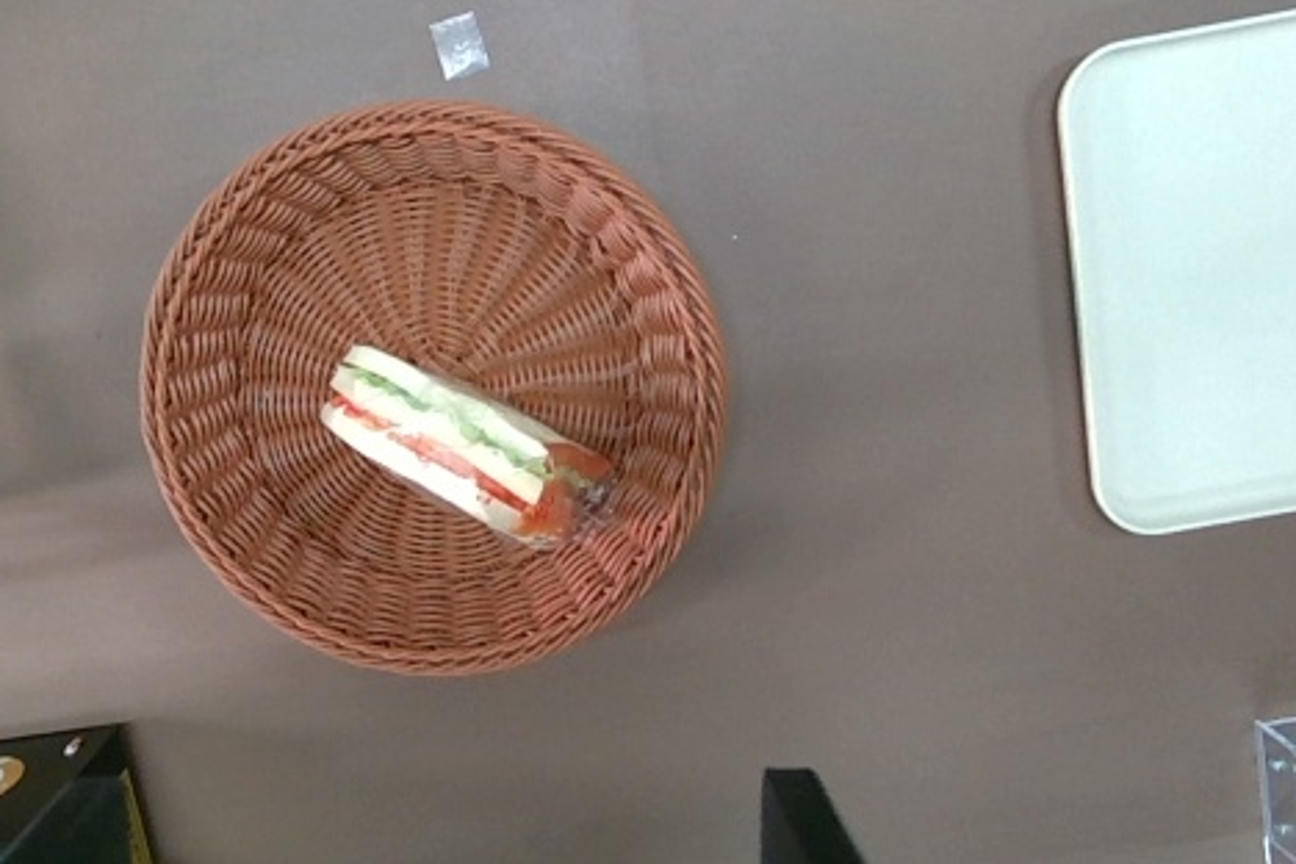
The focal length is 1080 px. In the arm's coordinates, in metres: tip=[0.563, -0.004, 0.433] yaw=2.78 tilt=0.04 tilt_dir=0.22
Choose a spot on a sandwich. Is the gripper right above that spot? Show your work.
Sandwich: pixel (505, 469)
Where the gripper would land: (517, 346)
Error right in the image ≈ -0.004 m
Error up in the image ≈ -0.041 m
Image right, in the arm's axes = (cos(yaw), sin(yaw)) = (cos(2.78), sin(2.78)) = (-0.935, 0.354)
Image up, in the arm's axes = (-sin(yaw), cos(yaw)) = (-0.354, -0.935)
Move = error right * image right + error up * image up = -0.004 * (-0.935, 0.354) + (-0.041) * (-0.354, -0.935) = (0.018, 0.037) m
Goal = tip + move = (0.563, -0.004) + (0.018, 0.037) = (0.581, 0.033) m
Length of the move = sqrt(0.018^2 + 0.037^2) = 0.041 m
Lined up (within 0.02 m)? 0.041 >= 0.02, so no
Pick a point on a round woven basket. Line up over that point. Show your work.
Round woven basket: pixel (458, 239)
Where the gripper would land: (517, 346)
Error right in the image ≈ -0.031 m
Error up in the image ≈ 0.057 m
Image right, in the arm's axes = (cos(yaw), sin(yaw)) = (cos(2.78), sin(2.78)) = (-0.935, 0.354)
Image up, in the arm's axes = (-sin(yaw), cos(yaw)) = (-0.354, -0.935)
Move = error right * image right + error up * image up = -0.031 * (-0.935, 0.354) + 0.057 * (-0.354, -0.935) = (0.009, -0.064) m
Goal = tip + move = (0.563, -0.004) + (0.009, -0.064) = (0.572, -0.068) m
Length of the move = sqrt(0.009^2 + (-0.064)^2) = 0.065 m
Lined up before the move (within 0.02 m)? 0.065 >= 0.02, so no
